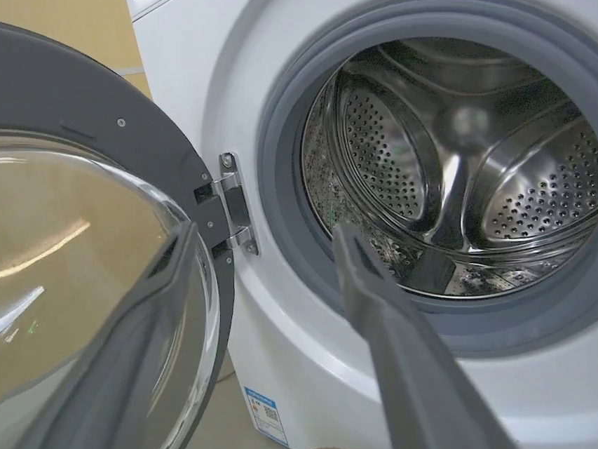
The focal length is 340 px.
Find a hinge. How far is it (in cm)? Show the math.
Pixel: (227, 184)
Opposite edges: (220, 156), (242, 247)
Size in pixels = √((242 - 220)² + (247 - 156)²) = 94 px
Actual size ≈ 12.0 cm
Depth = focal length · actual size / size in pixels = 340 · 12.0 / 94 = 43.4 cm
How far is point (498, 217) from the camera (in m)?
0.585
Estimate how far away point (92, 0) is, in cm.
86.0
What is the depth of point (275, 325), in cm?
47.1
